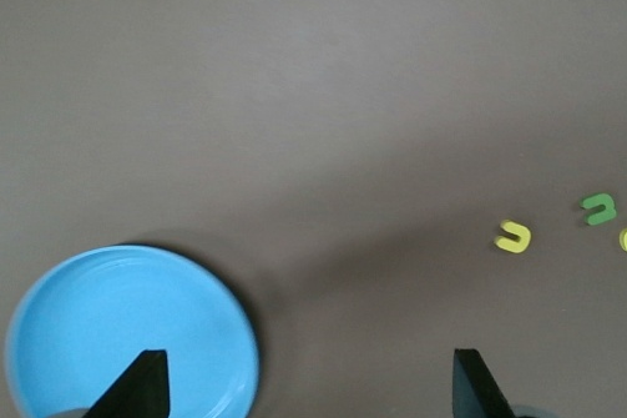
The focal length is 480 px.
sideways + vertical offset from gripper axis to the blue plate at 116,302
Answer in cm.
The sideways and vertical offset from the gripper's axis to the blue plate at 116,302 is 17.7 centimeters left and 6.2 centimeters down.

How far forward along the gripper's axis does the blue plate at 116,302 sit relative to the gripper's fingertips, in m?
Approximately 0.227 meters.

